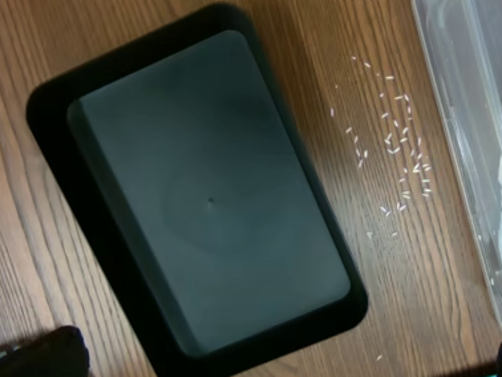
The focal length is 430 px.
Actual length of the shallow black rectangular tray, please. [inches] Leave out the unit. 11.4
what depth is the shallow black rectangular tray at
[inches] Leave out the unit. 15.4
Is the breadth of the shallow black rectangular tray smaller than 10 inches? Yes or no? Yes
